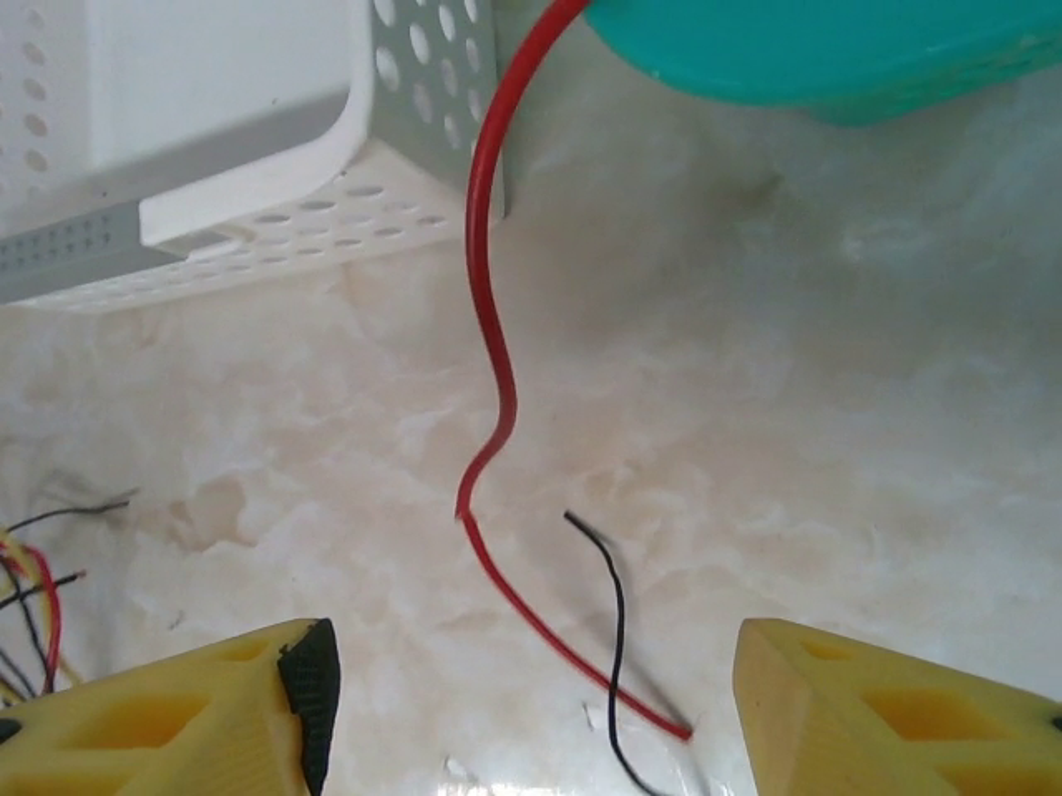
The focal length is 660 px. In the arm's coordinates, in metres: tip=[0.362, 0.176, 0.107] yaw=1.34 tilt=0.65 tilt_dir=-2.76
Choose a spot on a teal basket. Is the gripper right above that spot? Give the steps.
Teal basket: pixel (853, 62)
Going straight down, the gripper lands at: (671, 554)
Gap right in the picture ≈ 0.043 m
Gap up in the picture ≈ 0.073 m
Picture right, in the arm's axes = (cos(yaw), sin(yaw)) = (cos(1.34), sin(1.34)) = (0.229, 0.973)
Picture up, in the arm's axes = (-sin(yaw), cos(yaw)) = (-0.973, 0.229)
Move = gap right * picture right + gap up * picture up = 0.043 * (0.229, 0.973) + 0.073 * (-0.973, 0.229) = (-0.061, 0.059) m
New position = tip + move = (0.362, 0.176) + (-0.061, 0.059) = (0.301, 0.235) m
Distance to move = sqrt((-0.061)^2 + 0.059^2) = 0.085 m
Lined up (within 0.02 m)? 0.085 >= 0.02, so no
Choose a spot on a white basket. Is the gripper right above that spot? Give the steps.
White basket: pixel (234, 141)
Going straight down, the gripper lands at: (671, 554)
Gap right in the picture ≈ -0.161 m
Gap up in the picture ≈ 0.146 m
Picture right, in the arm's axes = (cos(yaw), sin(yaw)) = (cos(1.34), sin(1.34)) = (0.229, 0.973)
Picture up, in the arm's axes = (-sin(yaw), cos(yaw)) = (-0.973, 0.229)
Move = gap right * picture right + gap up * picture up = -0.161 * (0.229, 0.973) + 0.146 * (-0.973, 0.229) = (-0.179, -0.123) m
New position = tip + move = (0.362, 0.176) + (-0.179, -0.123) = (0.183, 0.053) m
Distance to move = sqrt((-0.179)^2 + (-0.123)^2) = 0.217 m
Lined up (within 0.02 m)? 0.217 >= 0.02, so no
